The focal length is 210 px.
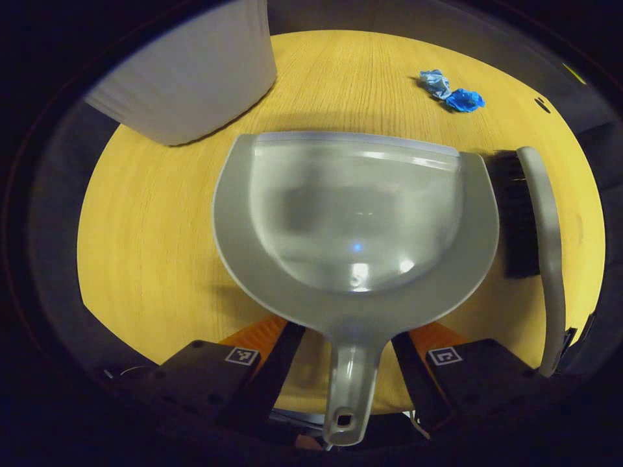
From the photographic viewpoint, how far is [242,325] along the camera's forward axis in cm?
14.9

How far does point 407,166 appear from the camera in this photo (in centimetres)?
13.5

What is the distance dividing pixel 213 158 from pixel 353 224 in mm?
146

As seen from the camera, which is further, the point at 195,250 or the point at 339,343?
the point at 195,250

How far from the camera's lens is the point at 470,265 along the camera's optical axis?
0.325 feet

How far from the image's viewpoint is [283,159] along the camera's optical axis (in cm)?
14.9

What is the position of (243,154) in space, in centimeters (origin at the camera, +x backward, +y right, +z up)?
(-14.5, -5.5, 6.9)

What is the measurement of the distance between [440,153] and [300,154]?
0.361ft

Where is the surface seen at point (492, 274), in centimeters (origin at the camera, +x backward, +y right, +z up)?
(-12.6, 15.6, -4.0)

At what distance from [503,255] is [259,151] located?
236 millimetres

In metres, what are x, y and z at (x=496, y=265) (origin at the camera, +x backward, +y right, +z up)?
(-0.127, 0.160, -0.032)

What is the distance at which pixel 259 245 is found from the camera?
0.144 meters

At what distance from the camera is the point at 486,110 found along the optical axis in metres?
0.144

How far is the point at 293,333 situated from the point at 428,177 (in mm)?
155

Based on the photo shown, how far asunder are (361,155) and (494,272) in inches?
6.39

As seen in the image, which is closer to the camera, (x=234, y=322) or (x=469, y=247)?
(x=469, y=247)

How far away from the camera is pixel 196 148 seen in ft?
0.568

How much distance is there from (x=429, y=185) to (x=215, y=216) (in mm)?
152

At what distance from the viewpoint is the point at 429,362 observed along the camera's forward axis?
6.0cm

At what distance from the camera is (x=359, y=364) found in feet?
0.269
